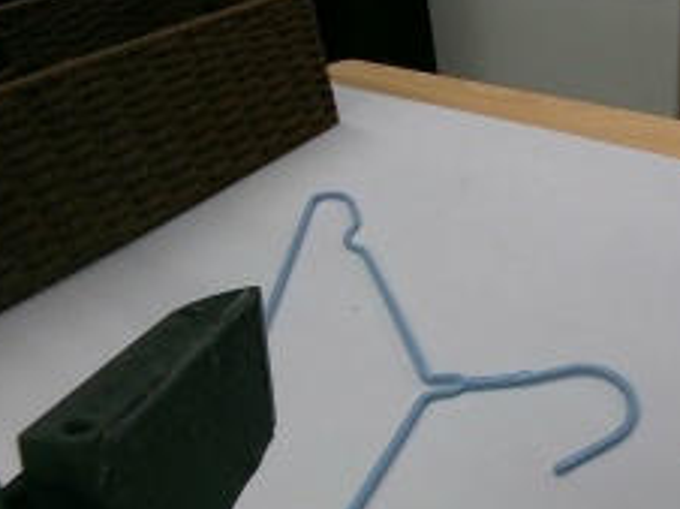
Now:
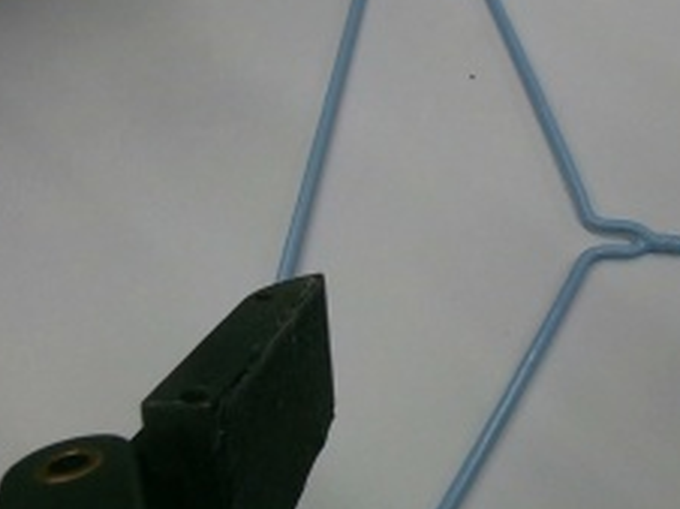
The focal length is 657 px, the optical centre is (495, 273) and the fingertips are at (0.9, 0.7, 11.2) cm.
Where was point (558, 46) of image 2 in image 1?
[411, 283]
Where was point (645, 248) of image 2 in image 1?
[462, 387]
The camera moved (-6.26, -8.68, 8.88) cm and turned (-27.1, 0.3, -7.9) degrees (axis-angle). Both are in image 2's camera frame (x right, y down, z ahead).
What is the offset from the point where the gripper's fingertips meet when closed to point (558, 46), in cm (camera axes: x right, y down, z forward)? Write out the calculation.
Same point in image 1: (411, 283)
Lens distortion: small
Without the rotation = (411, 283) rotated by (27.1, -0.3, 7.9) degrees = (420, -64)
Shift in x = 420 - 558 = -138 px
Pixels from centre = 420 - 495 = -75 px
Depth = (focal length * move right - pixels from centre * move ahead) / shift = (657 * (-6.26) - (-75) * 8.88) / (-138) = (-4112.82 - (-666)) / (-138) = -3446.82 / (-138) = 25.0 cm
Right of the camera = (x - centre x) * depth / focal length = (558 - 495) * 25.0 / 657 = 2.4 cm
Down from the camera = (y - centre y) * depth / focal length = (46 - 273) * 25.0 / 657 = -8.6 cm
From the fingertips = (right, down, depth) - fingertips = (2.4, -8.6, 25.0) - (0.9, 0.7, 11.2) = (1.5, -9.3, 13.8) cm
Between the fingers? no
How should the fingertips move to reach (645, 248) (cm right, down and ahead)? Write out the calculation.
Same point in image 1: (462, 387)
Lens distortion: small
Without the rotation = (462, 387) rotated by (27.1, -0.3, 7.9) degrees = (464, 64)
Shift in y = 64 - 248 = -184 px
Pixels from centre = 64 - 273 = -209 px
Depth = (focal length * move down - pixels from centre * move ahead) / shift = (657 * (-8.68) - (-209) * 8.88) / (-184) = (-5702.76 - (-1855.92)) / (-184) = -3846.84 / (-184) = 20.9 cm
Right of the camera = (x - centre x) * depth / focal length = (645 - 495) * 20.9 / 657 = 4.8 cm
Down from the camera = (y - centre y) * depth / focal length = (248 - 273) * 20.9 / 657 = -0.8 cm
From the fingertips = (right, down, depth) - fingertips = (4.8, -0.8, 20.9) - (0.9, 0.7, 11.2) = (3.9, -1.5, 9.7) cm
Between the fingers? no
